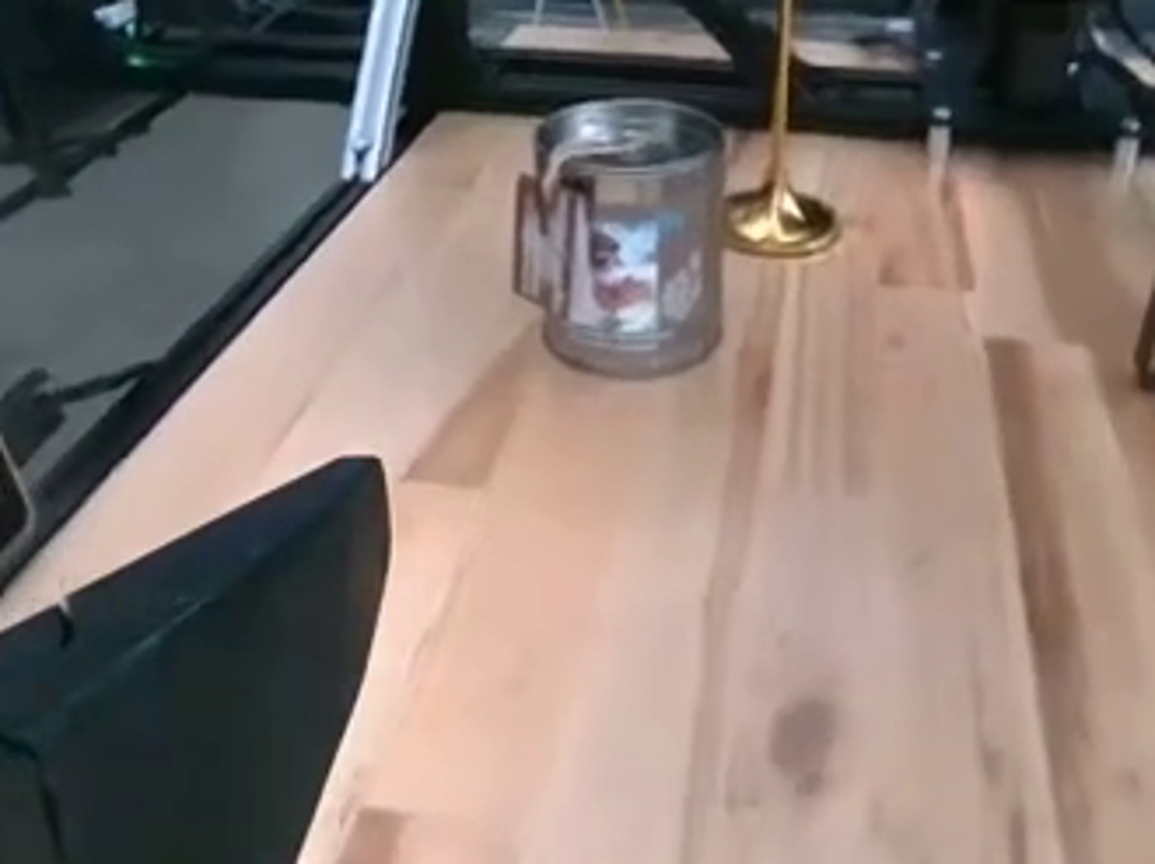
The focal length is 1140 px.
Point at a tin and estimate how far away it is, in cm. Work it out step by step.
Position in the image: (631, 239)
Endpoints: (617, 376), (623, 99)
Apparent size = sqrt((623 - 617)^2 + (376 - 99)^2) = 277 px
True size: about 11.3 cm
Distance from the camera = focal length * true size / apparent size = 1140 * 11.3 / 277 = 46.5 cm
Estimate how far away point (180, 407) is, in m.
0.44
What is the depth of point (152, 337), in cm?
47.8
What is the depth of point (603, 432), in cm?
43.0
